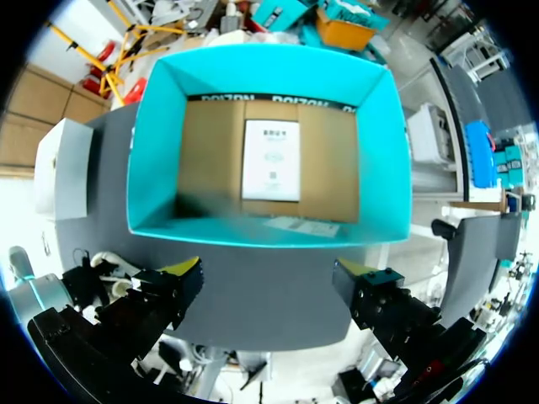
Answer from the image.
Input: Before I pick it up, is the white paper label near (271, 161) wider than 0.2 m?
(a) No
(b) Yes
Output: a
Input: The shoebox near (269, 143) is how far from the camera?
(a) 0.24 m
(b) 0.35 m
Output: b
